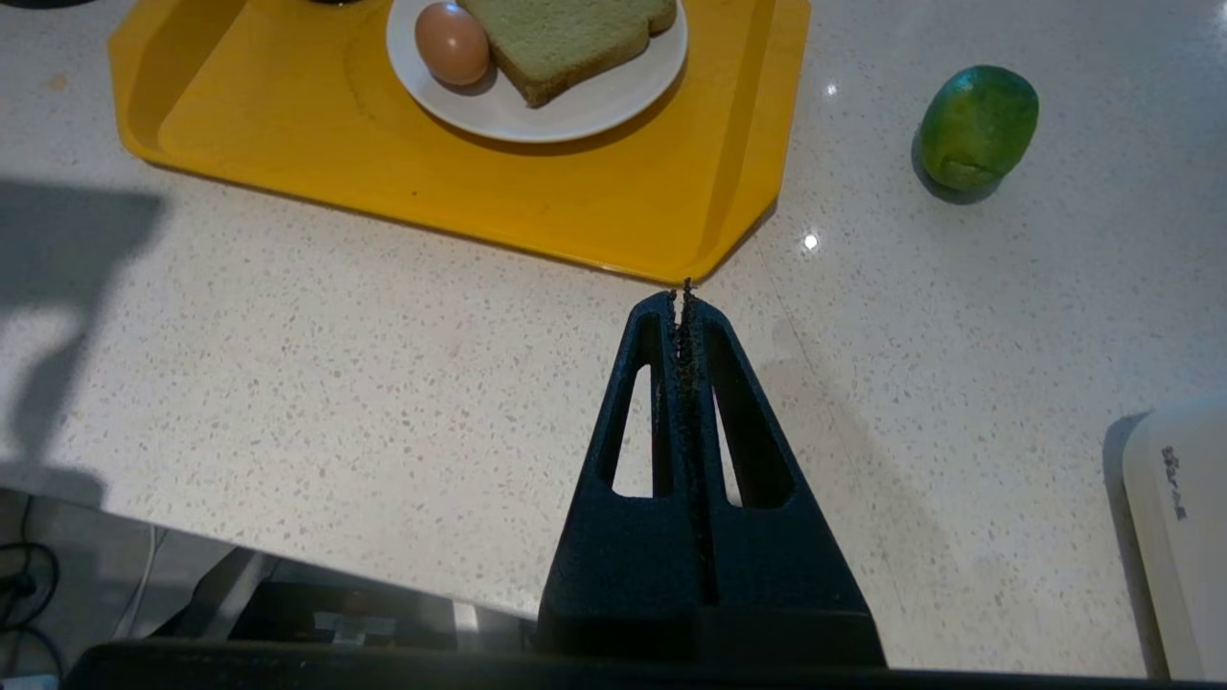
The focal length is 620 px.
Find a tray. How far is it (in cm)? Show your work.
Position in the image: (460, 182)
Edges: (122, 142), (790, 142)
Span in pixels = 790 - 122 = 668 px
True span ≈ 40.7 cm
Distance = focal length × true span / span in pixels = 620 × 40.7 / 668 = 37.8 cm
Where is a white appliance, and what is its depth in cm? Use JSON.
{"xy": [1179, 537], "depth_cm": 27.7}
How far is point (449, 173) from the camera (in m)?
0.388
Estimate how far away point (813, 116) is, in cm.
41.4
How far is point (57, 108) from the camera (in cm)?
40.0
